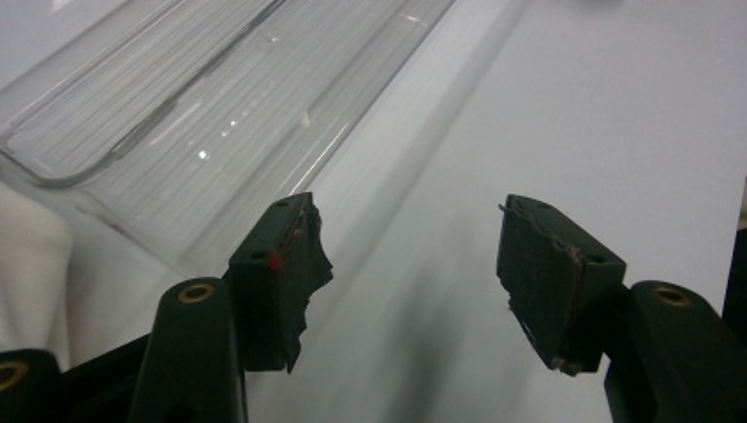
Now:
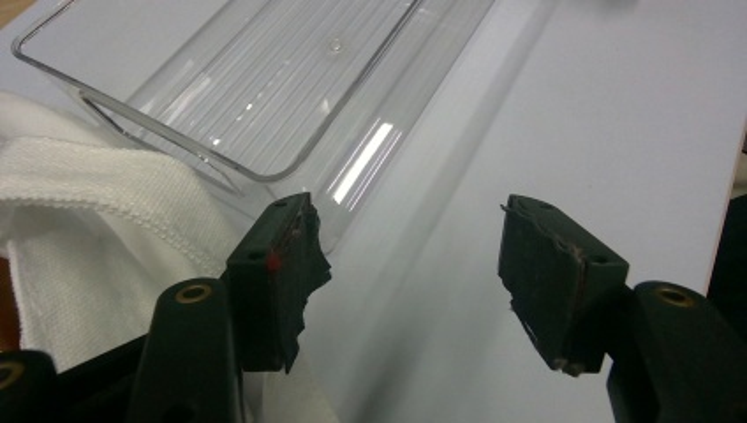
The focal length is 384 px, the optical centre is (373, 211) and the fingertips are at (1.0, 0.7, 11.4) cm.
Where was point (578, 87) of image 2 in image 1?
[555, 91]
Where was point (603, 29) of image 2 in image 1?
[583, 28]
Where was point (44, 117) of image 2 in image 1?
out of view
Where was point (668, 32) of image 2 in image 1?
[657, 34]
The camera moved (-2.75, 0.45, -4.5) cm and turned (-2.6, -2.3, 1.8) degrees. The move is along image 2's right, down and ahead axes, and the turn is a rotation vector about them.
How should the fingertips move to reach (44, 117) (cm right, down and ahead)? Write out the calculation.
In image 1: out of view, so can't triangulate
Estimated depth ≈ 16.9 cm
Right of the camera ≈ -14.7 cm
Down from the camera ≈ -4.2 cm
From the fingertips = (right, down, depth) − fingertips = (-14.7, -4.2, 16.9) − (1.0, 0.7, 11.4) = (-15.7, -4.9, 5.5) cm
Is that point where the fingertips would close? no
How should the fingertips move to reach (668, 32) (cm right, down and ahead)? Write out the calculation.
In image 1: (657, 34)
Lens distortion: small
Corrected for the turn = (657, 34) rotated by (2.6, 2.3, -1.8) degrees = (682, -3)
Parallax in y = -3 − 32 = -35 px
Pixels from centre = -3 − 211 = -214 px
Depth = (focal length × move down − pixels from centre × move ahead) / parallax = (384 × 0.45 − (-214) × (-4.5)) / (-35) = (172.8 − 963) / (-35) = -790.2 / (-35) = 22.6 cm
Right of the camera ≈ 17.6 cm
Down from the camera ≈ -10.7 cm
From the fingertips = (right, down, depth) − fingertips = (17.6, -10.7, 22.6) − (1.0, 0.7, 11.4) = (16.6, -11.4, 11.2) cm
Is that point where the fingertips would close? no
